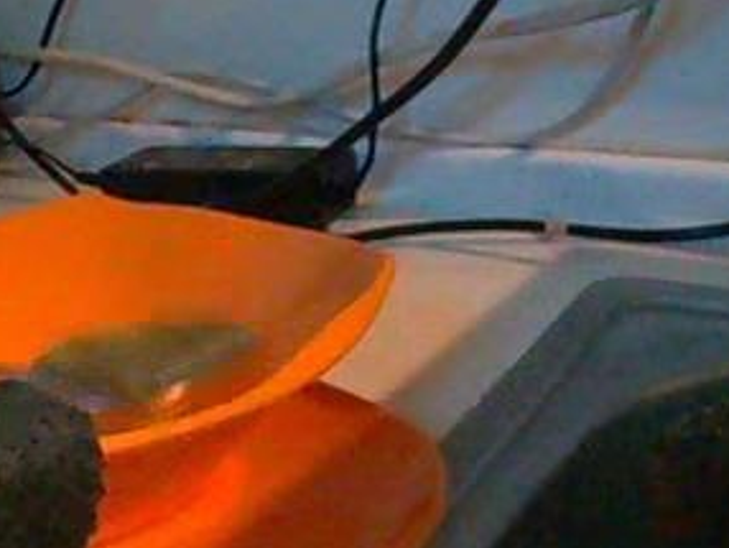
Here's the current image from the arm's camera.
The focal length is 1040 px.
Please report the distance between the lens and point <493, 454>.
0.320 m
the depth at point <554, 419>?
0.343 m
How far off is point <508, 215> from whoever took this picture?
0.512 m
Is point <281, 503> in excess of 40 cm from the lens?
no
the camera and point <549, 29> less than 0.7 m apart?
yes
